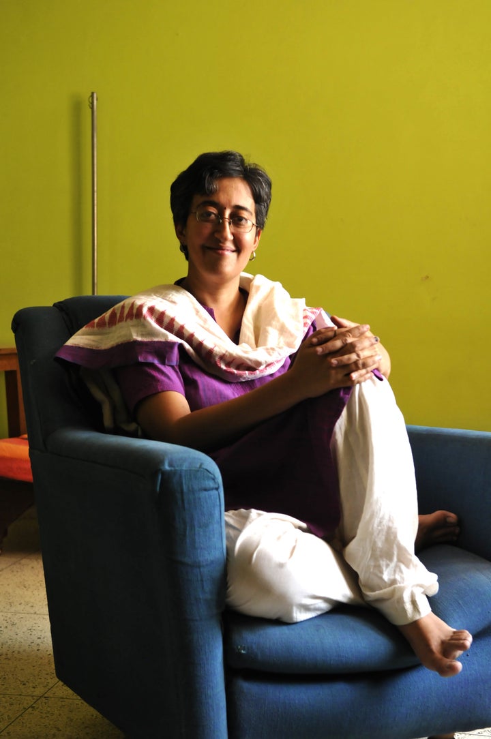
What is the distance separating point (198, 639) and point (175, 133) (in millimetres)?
2439

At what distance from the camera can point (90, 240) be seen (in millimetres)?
3176

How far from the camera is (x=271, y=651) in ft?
3.60

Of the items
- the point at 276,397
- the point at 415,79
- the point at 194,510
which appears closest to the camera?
the point at 194,510

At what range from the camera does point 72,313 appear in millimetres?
1697

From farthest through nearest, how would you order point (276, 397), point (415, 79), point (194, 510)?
point (415, 79)
point (276, 397)
point (194, 510)

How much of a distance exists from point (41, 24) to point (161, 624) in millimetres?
2773

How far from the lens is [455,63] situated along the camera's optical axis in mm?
2908

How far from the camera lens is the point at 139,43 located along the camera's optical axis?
3.07m

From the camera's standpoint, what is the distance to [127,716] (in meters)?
1.28

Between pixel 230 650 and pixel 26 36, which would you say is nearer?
pixel 230 650

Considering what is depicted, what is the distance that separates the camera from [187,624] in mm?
1082

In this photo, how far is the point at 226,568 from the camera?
1149 mm

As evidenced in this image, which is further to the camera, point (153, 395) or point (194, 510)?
point (153, 395)

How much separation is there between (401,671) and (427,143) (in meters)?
2.28

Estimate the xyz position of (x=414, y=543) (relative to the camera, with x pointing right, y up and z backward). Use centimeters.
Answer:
(33, -34, -147)

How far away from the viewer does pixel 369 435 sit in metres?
1.29

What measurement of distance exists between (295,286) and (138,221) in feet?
2.31

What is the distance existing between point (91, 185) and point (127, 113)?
12.9 inches

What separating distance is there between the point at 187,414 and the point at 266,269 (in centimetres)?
174

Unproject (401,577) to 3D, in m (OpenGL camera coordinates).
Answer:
(0.25, -0.33, -1.20)

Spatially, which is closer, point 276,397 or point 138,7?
point 276,397

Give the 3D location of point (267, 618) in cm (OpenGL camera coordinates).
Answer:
(3, -38, -115)
